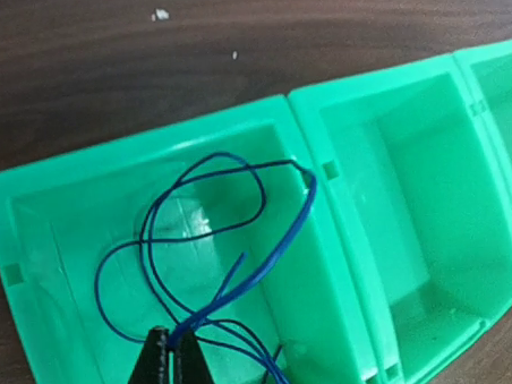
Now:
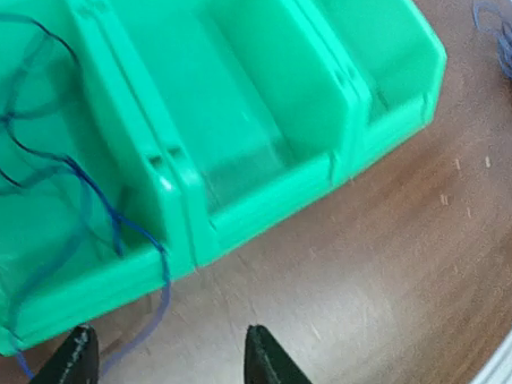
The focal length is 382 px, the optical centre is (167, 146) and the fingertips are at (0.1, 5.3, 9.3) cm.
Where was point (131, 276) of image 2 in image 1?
out of view
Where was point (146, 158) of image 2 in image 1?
[364, 378]
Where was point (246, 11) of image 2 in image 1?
[431, 147]
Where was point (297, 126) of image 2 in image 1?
[455, 281]
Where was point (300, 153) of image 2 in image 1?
[442, 299]
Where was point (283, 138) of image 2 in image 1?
[429, 282]
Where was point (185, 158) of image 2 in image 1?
[398, 376]
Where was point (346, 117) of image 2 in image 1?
out of view
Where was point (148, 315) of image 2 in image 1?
out of view
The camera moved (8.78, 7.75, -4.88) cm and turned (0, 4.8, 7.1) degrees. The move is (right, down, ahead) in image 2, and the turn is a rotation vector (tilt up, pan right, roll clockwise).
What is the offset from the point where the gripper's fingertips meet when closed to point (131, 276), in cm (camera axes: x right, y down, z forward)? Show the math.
Match in image 1: out of view, so can't triangulate
Depth ≈ 19.0 cm
Right of the camera ≈ -1.8 cm
Down from the camera ≈ 6.8 cm
Offset = (right, down, depth) - fingertips = (-1.8, 6.8, 19.0) - (0.1, 5.3, 9.3) = (-1.9, 1.5, 9.7) cm
Between the fingers? no
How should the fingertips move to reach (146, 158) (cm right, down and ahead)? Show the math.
Match in image 1: (364, 378)
Lens distortion: too large to triangulate
Depth ≈ 17.3 cm
Right of the camera = (x - centre x) * depth / focal length = (146 - 167) * 17.3 / 382 = -1.0 cm
Down from the camera = (y - centre y) * depth / focal length = (158 - 146) * 17.3 / 382 = 0.5 cm
Offset = (right, down, depth) - fingertips = (-1.0, 0.5, 17.3) - (0.1, 5.3, 9.3) = (-1.1, -4.8, 8.0) cm
Between the fingers? no
